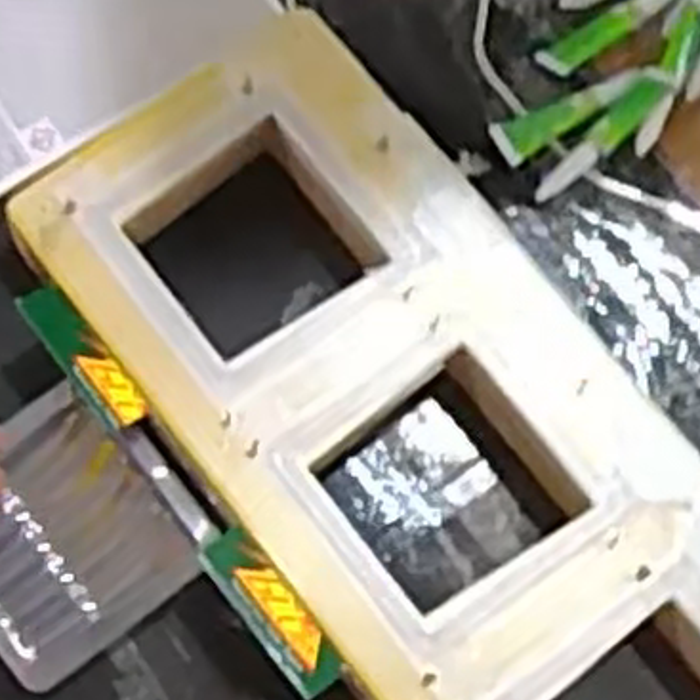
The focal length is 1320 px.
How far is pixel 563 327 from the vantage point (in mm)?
575

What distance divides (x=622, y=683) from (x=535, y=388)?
0.130 metres

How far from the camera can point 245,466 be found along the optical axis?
21.49 inches

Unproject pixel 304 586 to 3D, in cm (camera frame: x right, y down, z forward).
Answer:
(-1.8, 9.6, 53.1)

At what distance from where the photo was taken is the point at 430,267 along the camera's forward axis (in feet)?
1.901

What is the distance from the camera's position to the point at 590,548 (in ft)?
1.800

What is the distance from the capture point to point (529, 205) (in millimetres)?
640

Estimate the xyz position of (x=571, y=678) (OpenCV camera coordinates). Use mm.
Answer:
(89, 132, 531)

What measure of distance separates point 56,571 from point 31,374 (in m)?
0.101

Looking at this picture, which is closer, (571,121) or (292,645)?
(292,645)

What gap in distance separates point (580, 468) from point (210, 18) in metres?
0.277

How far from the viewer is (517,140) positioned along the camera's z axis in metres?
0.645

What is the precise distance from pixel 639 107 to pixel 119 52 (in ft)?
0.799

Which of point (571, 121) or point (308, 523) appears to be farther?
point (571, 121)

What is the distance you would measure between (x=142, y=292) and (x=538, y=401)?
0.174 m

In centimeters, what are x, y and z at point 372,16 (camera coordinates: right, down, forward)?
(0.9, -15.7, 66.6)

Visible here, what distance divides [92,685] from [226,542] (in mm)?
88

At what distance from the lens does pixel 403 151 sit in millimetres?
604

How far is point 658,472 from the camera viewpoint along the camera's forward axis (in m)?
0.562

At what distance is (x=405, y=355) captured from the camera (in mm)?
563
